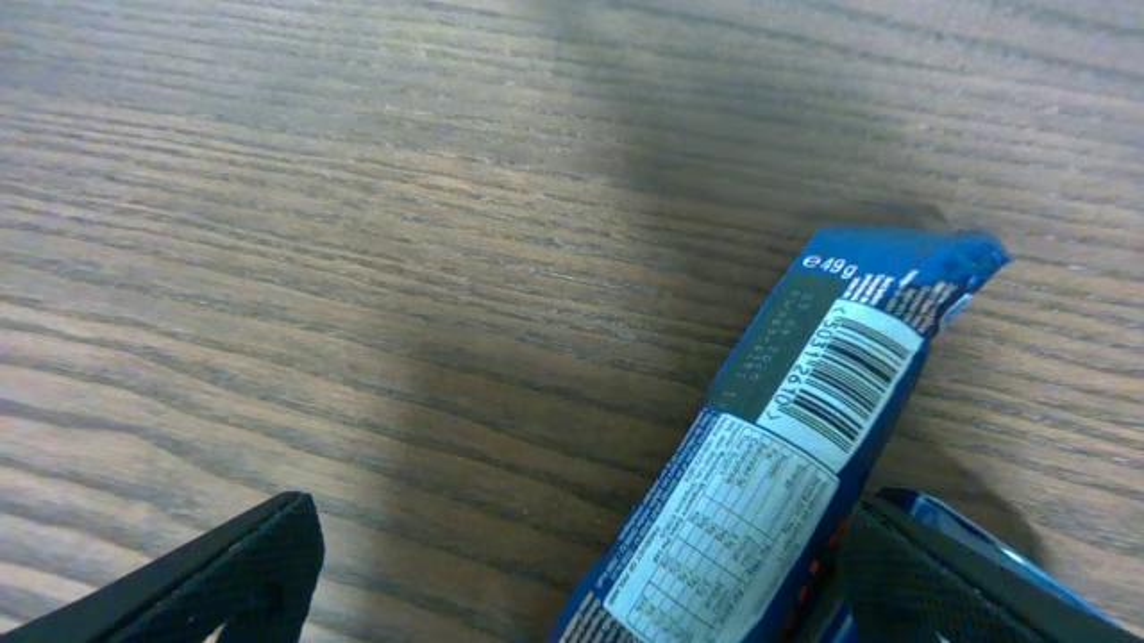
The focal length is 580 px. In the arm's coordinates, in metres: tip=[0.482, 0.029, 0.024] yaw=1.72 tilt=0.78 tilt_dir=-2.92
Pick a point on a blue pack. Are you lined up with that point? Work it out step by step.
Blue pack: pixel (701, 579)
Going straight down, the gripper lands at: (581, 525)
Gap right in the picture ≈ 0.021 m
Gap up in the picture ≈ -0.007 m
Picture right, in the arm's axes = (cos(yaw), sin(yaw)) = (cos(1.72), sin(1.72)) = (-0.149, 0.989)
Picture up, in the arm's axes = (-sin(yaw), cos(yaw)) = (-0.989, -0.149)
Move = gap right × picture right + gap up × picture up = 0.021 × (-0.149, 0.989) + (-0.007) × (-0.989, -0.149) = (0.004, 0.022) m
New position = tip + move = (0.482, 0.029) + (0.004, 0.022) = (0.486, 0.051) m
Length of the move = √(0.004² + 0.022²) = 0.022 m
Lined up (within 0.02 m)? 0.022 ≥ 0.02, so no
